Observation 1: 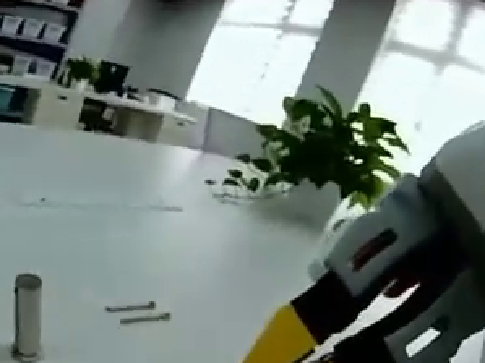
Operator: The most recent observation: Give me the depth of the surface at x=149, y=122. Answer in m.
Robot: approx. 3.38 m
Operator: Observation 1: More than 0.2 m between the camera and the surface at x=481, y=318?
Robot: no
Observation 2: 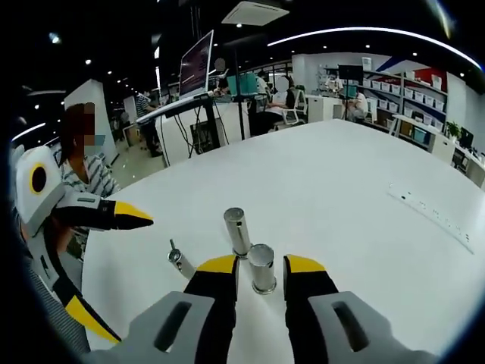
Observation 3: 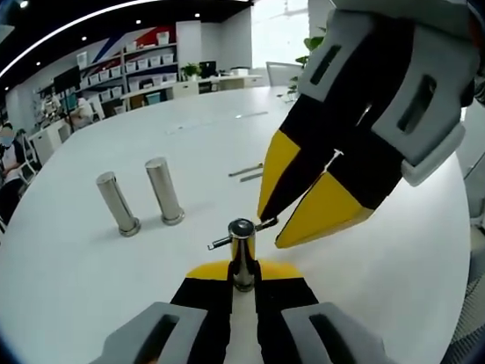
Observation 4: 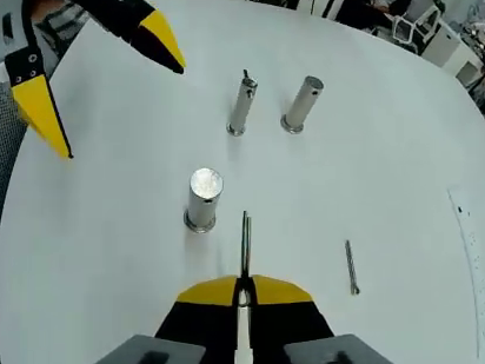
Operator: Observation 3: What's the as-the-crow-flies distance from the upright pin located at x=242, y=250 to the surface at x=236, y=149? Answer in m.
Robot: approx. 0.23 m
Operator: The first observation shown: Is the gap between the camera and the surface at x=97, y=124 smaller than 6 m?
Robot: yes
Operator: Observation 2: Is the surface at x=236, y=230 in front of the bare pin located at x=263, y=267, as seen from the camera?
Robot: no
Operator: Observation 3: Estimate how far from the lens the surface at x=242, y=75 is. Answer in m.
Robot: approx. 3.24 m
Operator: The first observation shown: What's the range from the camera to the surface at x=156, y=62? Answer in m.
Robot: approx. 5.13 m
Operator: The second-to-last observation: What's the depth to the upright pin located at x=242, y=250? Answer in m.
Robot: approx. 0.09 m
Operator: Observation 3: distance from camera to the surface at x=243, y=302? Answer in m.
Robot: approx. 0.11 m
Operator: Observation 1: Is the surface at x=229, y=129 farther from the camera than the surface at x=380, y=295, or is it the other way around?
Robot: the surface at x=229, y=129
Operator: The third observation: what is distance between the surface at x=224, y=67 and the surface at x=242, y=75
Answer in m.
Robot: approx. 1.99 m
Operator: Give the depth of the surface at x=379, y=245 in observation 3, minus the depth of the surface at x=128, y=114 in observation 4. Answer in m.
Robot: -0.09 m
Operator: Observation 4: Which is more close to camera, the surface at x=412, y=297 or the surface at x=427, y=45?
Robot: the surface at x=412, y=297
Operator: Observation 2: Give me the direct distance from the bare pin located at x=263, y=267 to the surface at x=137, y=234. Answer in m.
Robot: approx. 0.22 m
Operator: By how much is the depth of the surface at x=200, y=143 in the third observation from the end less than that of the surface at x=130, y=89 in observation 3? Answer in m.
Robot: 1.43 m
